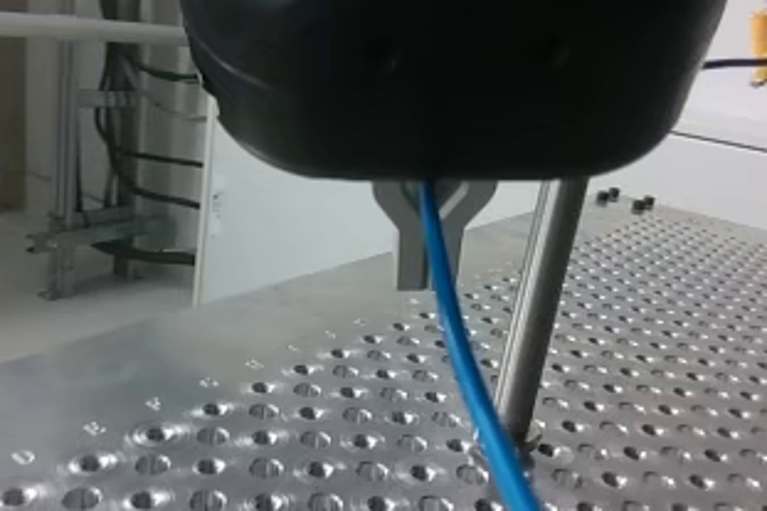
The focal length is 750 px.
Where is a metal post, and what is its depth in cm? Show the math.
Location: (561, 201)
Edges: (515, 303), (556, 313)
Apparent span = √((556 - 515)² + (313 - 303)²) = 42 px
Real span ≈ 1.1 cm
Depth = focal length · real span / apparent span = 750 · 1.1 / 42 = 19.6 cm
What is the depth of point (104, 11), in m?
1.79
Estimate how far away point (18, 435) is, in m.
0.19
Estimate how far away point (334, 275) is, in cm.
34.8
